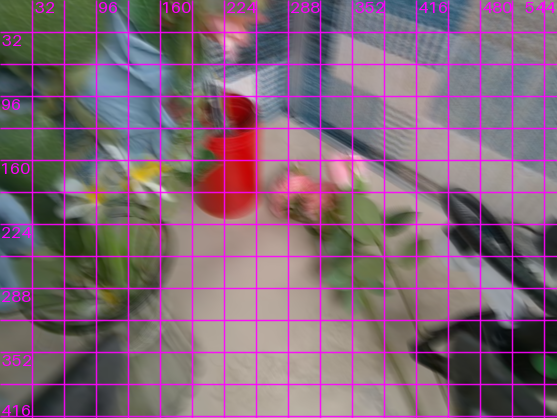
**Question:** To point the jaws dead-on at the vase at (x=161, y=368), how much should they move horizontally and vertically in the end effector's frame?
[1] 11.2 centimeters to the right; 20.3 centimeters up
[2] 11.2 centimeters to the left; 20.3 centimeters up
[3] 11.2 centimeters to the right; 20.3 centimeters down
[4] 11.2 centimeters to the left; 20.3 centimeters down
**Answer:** 4

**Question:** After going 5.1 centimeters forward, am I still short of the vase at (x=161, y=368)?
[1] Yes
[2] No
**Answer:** 1

